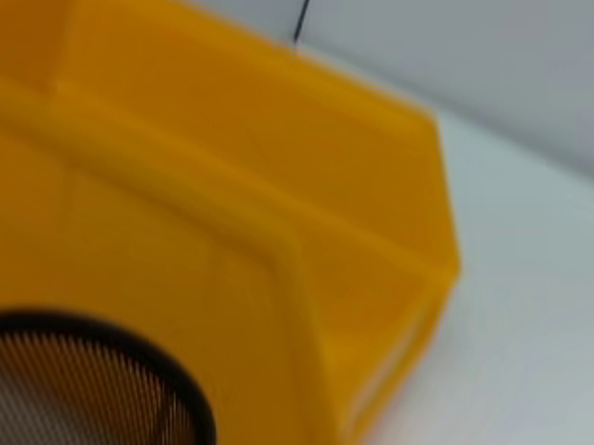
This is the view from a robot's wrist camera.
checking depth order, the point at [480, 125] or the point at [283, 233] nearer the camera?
the point at [283, 233]
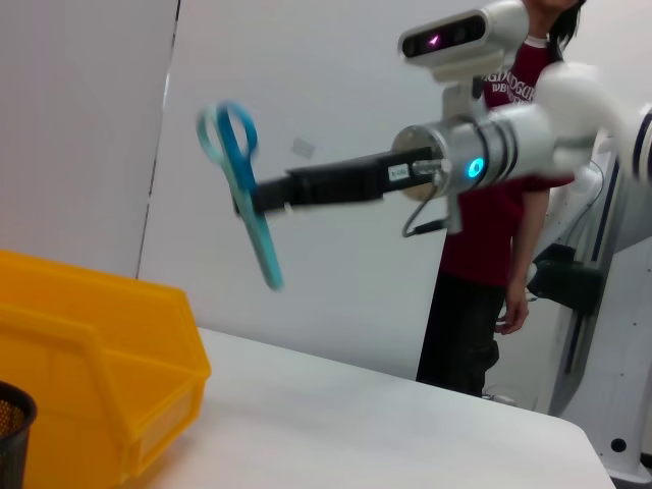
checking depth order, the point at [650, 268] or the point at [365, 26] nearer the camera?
the point at [365, 26]
